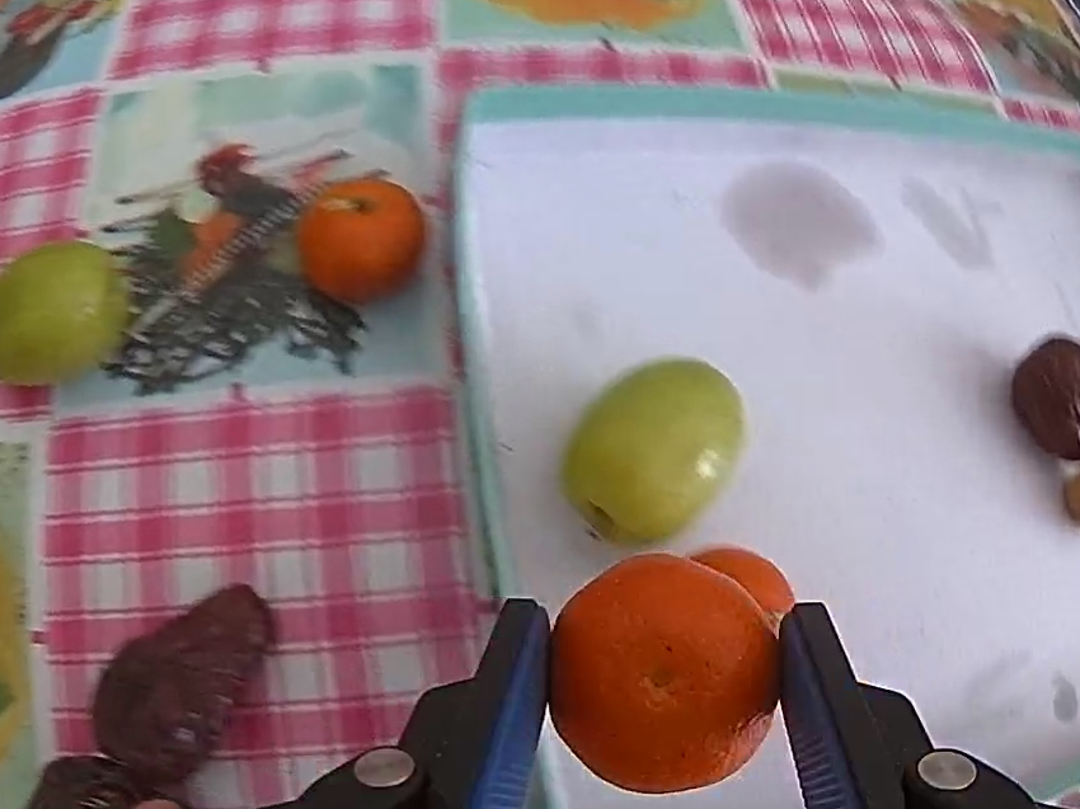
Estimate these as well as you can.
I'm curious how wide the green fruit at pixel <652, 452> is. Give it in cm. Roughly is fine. A grasp on the green fruit at pixel <652, 452> requires a jaw opening of about 5 cm.
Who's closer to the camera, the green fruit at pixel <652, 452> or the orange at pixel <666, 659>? Comparing the green fruit at pixel <652, 452> and the orange at pixel <666, 659>, the smaller distance from the camera belongs to the orange.
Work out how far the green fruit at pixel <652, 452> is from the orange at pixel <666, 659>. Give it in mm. The segment joining the green fruit at pixel <652, 452> and the orange at pixel <666, 659> has a length of 72 mm.
